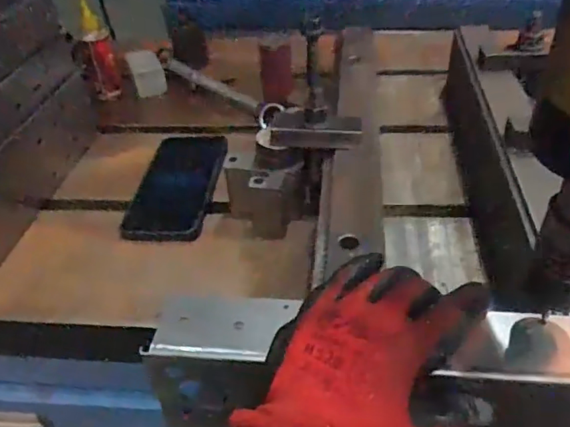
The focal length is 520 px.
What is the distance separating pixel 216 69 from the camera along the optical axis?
80.4 cm

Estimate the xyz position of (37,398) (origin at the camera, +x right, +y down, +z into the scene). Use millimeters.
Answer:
(-235, 177, 491)

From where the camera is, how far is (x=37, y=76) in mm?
525

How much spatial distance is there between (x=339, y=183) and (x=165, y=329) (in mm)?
182

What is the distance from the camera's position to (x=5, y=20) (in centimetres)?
49.1

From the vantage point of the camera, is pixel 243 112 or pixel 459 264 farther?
pixel 243 112

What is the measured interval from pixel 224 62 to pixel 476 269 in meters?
0.539

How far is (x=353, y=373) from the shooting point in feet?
0.806

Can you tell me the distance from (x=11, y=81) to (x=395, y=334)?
42.8 centimetres

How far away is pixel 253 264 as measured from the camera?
1.495ft

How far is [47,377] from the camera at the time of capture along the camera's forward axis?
50.2 centimetres

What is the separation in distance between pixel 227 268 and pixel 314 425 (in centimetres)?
23.5

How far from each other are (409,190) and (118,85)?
0.449 meters

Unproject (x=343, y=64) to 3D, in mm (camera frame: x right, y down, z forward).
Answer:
(66, -169, 583)

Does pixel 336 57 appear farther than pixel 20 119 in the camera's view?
Yes

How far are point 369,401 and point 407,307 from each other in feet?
0.194

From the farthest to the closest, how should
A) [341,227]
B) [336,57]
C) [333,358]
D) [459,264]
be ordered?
[336,57] → [459,264] → [341,227] → [333,358]

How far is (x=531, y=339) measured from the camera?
292 mm

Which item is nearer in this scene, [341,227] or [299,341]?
[299,341]

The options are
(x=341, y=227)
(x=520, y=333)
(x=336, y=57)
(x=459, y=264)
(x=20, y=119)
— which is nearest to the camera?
(x=520, y=333)

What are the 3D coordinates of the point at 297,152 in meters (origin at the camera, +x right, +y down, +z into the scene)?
(0.012, -0.057, 0.477)

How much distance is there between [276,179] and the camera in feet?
1.522

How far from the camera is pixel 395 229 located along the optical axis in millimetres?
480
